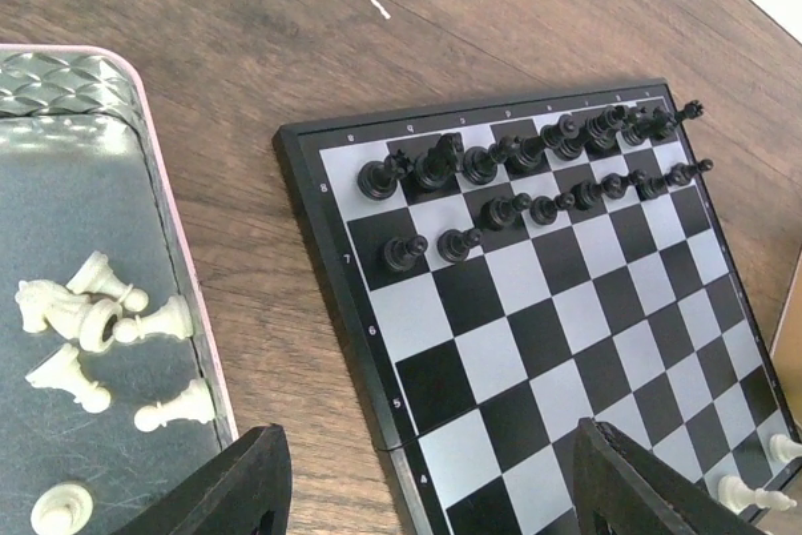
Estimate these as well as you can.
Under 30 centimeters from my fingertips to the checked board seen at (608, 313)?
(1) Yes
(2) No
1

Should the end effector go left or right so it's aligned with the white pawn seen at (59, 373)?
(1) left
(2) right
1

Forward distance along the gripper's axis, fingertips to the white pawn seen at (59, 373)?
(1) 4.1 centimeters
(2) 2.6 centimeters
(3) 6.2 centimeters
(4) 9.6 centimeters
3

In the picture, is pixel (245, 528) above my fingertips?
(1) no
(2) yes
1

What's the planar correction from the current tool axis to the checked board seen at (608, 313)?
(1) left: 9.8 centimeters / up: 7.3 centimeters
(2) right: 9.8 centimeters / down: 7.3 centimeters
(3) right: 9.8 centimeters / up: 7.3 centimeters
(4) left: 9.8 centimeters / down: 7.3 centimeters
2

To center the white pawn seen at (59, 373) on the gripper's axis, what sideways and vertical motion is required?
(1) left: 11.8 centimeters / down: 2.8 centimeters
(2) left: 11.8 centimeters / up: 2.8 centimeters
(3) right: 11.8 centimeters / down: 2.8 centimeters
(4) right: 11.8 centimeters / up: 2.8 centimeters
1

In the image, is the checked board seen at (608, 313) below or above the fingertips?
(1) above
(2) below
1

